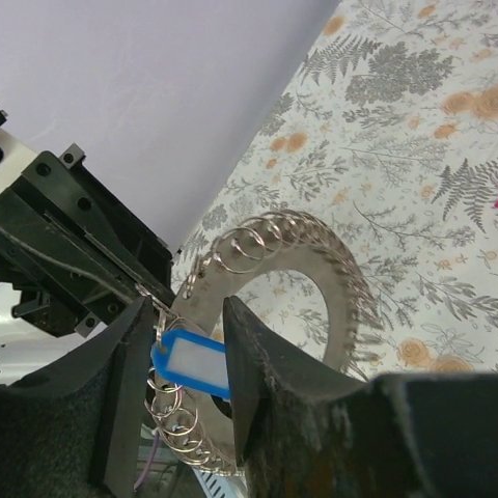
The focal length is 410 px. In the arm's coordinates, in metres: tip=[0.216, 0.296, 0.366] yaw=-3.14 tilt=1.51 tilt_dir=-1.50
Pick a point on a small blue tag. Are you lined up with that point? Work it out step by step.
Small blue tag: pixel (190, 360)
Going straight down, the gripper lands at: (495, 435)
Gap right in the picture ~ -0.026 m
Gap up in the picture ~ -0.007 m (as if seen from straight overhead; perspective puts the point's pixel above the landing spot)
Picture right, in the arm's axes = (cos(yaw), sin(yaw)) = (cos(-3.14), sin(-3.14)) = (-1.000, -0.002)
Picture up, in the arm's axes = (-sin(yaw), cos(yaw)) = (0.002, -1.000)
Move = gap right * picture right + gap up * picture up = -0.026 * (-1.000, -0.002) + (-0.007) * (0.002, -1.000) = (0.026, 0.007) m
Target = tip + move = (0.216, 0.296) + (0.026, 0.007) = (0.242, 0.303) m
Distance to move = sqrt(0.026**2 + 0.007**2) = 0.027 m
Lined up (within 0.02 m)? 0.027 >= 0.02, so no
